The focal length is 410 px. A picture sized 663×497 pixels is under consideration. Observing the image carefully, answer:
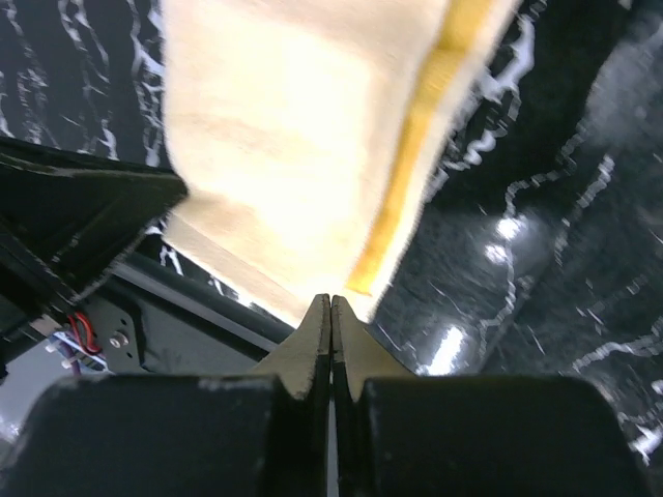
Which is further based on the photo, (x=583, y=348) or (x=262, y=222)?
(x=262, y=222)

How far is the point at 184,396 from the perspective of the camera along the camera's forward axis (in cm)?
3.3

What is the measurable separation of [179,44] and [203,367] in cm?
22.7

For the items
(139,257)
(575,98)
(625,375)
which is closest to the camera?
(575,98)

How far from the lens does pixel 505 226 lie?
0.541 feet

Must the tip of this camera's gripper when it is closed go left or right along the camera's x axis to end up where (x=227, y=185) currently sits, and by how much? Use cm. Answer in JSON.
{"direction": "left", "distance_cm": 5.3}

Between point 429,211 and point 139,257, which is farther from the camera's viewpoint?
point 139,257

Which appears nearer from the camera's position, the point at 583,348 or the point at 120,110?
the point at 583,348

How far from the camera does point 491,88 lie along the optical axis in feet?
0.473

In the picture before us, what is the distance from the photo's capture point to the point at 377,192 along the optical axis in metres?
0.172

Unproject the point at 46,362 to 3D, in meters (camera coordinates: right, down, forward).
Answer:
(-0.322, 0.123, 0.446)

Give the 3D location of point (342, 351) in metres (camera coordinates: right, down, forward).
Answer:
(0.002, 0.022, 0.092)

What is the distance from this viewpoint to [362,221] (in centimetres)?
18.2

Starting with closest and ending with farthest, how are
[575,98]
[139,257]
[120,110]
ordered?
1. [575,98]
2. [120,110]
3. [139,257]

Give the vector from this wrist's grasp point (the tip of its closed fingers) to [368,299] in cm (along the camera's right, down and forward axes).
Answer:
(1.8, 0.5, 5.9)

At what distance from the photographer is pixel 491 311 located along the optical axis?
18.6cm

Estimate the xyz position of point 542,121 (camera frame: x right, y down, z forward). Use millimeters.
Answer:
(73, -46, 142)

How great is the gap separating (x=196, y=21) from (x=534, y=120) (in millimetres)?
144

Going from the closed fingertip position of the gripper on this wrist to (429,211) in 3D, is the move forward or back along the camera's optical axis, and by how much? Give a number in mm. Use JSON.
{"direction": "forward", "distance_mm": 27}

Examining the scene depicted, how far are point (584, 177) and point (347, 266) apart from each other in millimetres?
105

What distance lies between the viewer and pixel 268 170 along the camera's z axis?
189 millimetres

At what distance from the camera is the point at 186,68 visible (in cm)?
17.8

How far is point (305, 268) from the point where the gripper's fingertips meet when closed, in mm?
59

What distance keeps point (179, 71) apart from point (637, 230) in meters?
0.197

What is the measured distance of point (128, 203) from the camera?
0.200 metres

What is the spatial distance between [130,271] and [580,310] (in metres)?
0.290

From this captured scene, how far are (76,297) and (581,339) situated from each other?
8.85 inches
